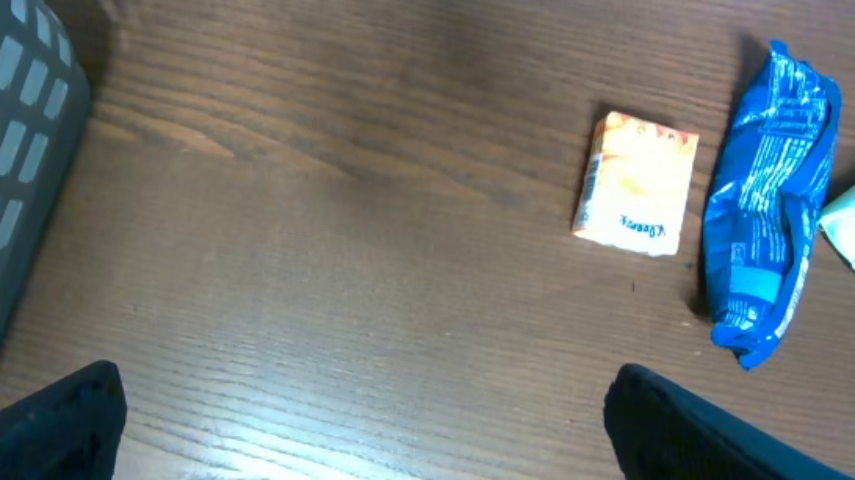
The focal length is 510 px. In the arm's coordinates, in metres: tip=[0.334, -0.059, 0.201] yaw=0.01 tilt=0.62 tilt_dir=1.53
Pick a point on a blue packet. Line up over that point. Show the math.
Blue packet: pixel (771, 180)
Going straight down, the gripper lands at: (348, 328)
Error right in the picture ≈ 0.251 m
Error up in the picture ≈ 0.088 m
Picture right, in the arm's axes = (cos(yaw), sin(yaw)) = (cos(0.01), sin(0.01)) = (1.000, 0.010)
Picture up, in the arm's axes = (-sin(yaw), cos(yaw)) = (-0.010, 1.000)
Move = error right × picture right + error up × picture up = 0.251 × (1.000, 0.010) + 0.088 × (-0.010, 1.000) = (0.250, 0.091) m
Target = tip + move = (0.334, -0.059) + (0.250, 0.091) = (0.584, 0.032) m
Distance to move = √(0.250² + 0.091²) = 0.266 m
Lined up before the move (within 0.02 m)? 0.266 ≥ 0.02, so no
